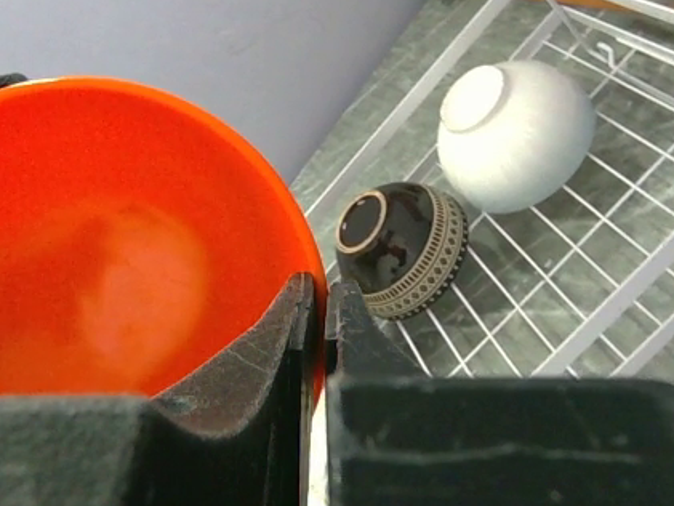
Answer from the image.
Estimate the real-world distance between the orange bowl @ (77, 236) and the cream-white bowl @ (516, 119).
Approximately 31.4 centimeters

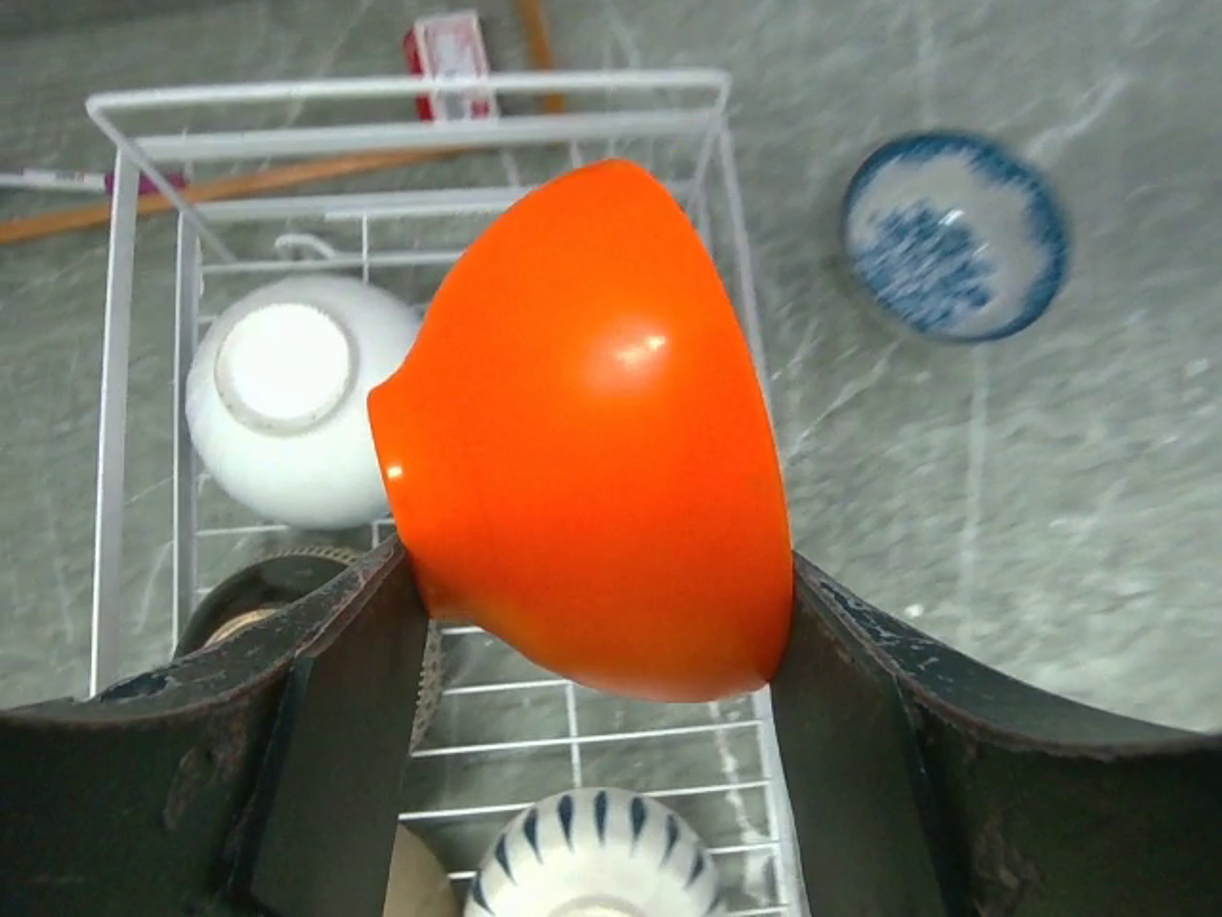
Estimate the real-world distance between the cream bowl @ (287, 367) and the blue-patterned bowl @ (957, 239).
Approximately 36.3 centimeters

